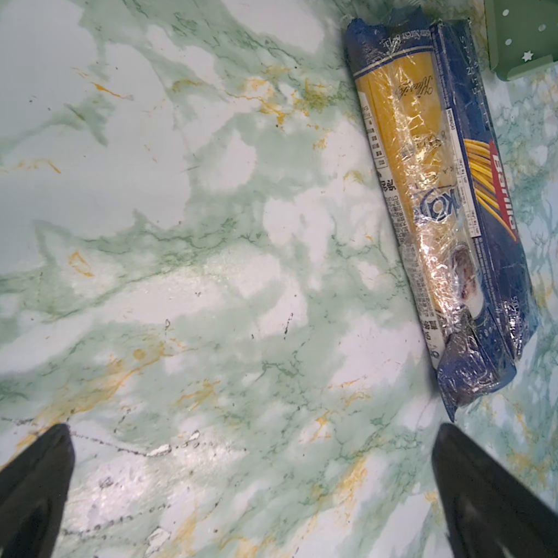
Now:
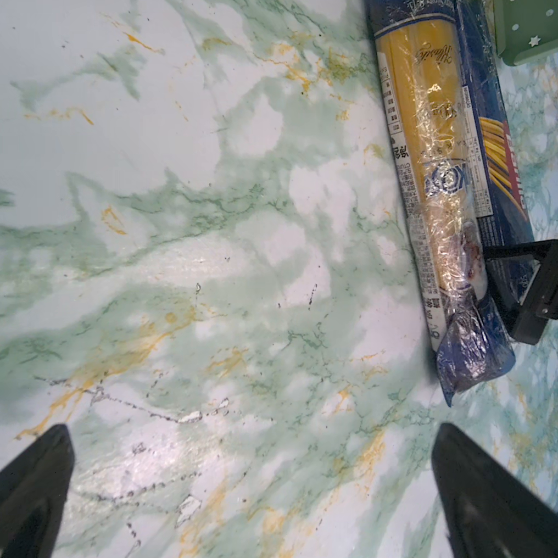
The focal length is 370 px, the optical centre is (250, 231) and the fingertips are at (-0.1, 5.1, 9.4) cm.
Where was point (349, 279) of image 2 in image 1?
[328, 306]
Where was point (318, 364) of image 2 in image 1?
[294, 393]
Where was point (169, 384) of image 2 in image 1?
[137, 419]
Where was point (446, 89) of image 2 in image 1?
[429, 121]
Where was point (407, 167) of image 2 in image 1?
[395, 200]
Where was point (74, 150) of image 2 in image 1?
[41, 199]
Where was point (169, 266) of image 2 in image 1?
[138, 304]
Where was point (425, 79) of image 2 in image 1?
[407, 114]
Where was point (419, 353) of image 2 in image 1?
[405, 376]
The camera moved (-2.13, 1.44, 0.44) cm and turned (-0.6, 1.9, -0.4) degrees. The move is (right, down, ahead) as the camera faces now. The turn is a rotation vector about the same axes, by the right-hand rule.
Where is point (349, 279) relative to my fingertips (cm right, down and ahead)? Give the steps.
Match in image 1: (328, 306)
Lens distortion: small
Without the rotation = (328, 306) rotated by (0.6, -1.9, 0.4) degrees = (315, 302)
Parallax in x = 315 - 349 = -34 px
Pixels from centre = 315 - 250 = 65 px
Depth = (focal length * move right - pixels from centre * move ahead) / parallax = (370 * (-2.13) - 65 * 0.44) / (-34) = (-788.1 - 28.6) / (-34) = -816.7 / (-34) = 24.0 cm
Right of the camera: about 6.4 cm
Down from the camera: about 2.9 cm
From the fingertips = (right, down, depth) - fingertips = (6.4, 2.9, 24.0) - (-0.1, 5.1, 9.4) = (6.5, -2.2, 14.6) cm
Is that point where the fingertips would close? no
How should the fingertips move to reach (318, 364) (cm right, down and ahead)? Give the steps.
Match in image 1: (294, 393)
Lens distortion: small
Without the rotation = (294, 393) rotated by (0.6, -1.9, 0.4) degrees = (280, 388)
Parallax in x = 280 - 318 = -38 px
Pixels from centre = 280 - 250 = 30 px
Depth = (focal length * move right - pixels from centre * move ahead) / parallax = (370 * (-2.13) - 30 * 0.44) / (-38) = (-788.1 - 13.2) / (-38) = -801.3 / (-38) = 21.1 cm
Right of the camera: about 3.8 cm
Down from the camera: about 7.1 cm
From the fingertips = (right, down, depth) - fingertips = (3.8, 7.1, 21.1) - (-0.1, 5.1, 9.4) = (3.9, 2.0, 11.7) cm
Is that point where the fingertips would close? no
